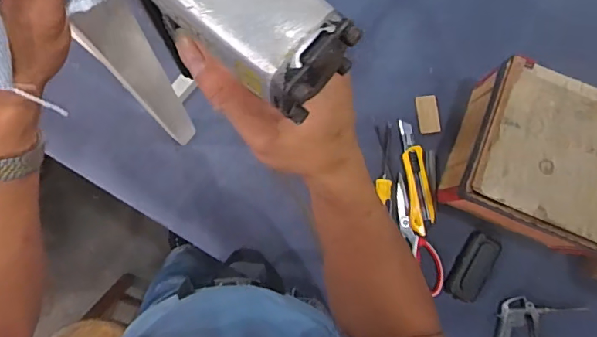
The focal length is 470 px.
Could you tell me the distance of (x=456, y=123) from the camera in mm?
771

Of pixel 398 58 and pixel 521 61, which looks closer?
pixel 521 61

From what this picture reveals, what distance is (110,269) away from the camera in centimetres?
148.9

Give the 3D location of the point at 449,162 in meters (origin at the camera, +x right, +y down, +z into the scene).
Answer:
(0.242, -0.009, 0.758)

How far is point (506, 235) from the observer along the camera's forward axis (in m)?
0.743

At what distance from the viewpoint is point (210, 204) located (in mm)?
740

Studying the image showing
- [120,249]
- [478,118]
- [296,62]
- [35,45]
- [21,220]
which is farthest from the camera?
[120,249]

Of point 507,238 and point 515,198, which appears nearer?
point 515,198

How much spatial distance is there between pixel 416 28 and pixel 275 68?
0.685 meters

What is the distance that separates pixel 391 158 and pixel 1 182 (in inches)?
22.38

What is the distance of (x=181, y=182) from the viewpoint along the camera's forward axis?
29.23 inches

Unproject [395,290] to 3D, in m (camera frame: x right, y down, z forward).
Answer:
(0.076, 0.095, 0.370)

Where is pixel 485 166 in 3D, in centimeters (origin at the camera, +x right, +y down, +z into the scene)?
(25.4, -0.3, 64.1)

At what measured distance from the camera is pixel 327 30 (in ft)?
0.602

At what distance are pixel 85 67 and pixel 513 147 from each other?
62.9 cm

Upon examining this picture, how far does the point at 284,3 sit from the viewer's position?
0.618ft

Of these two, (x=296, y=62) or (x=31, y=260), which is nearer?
(x=296, y=62)

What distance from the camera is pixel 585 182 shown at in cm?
64.3

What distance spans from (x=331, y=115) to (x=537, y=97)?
0.506 meters

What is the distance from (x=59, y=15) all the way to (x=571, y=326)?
798mm

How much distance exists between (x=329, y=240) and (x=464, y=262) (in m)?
0.450

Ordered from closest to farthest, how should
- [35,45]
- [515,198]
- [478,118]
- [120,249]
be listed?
1. [35,45]
2. [515,198]
3. [478,118]
4. [120,249]

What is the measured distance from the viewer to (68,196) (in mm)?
1434
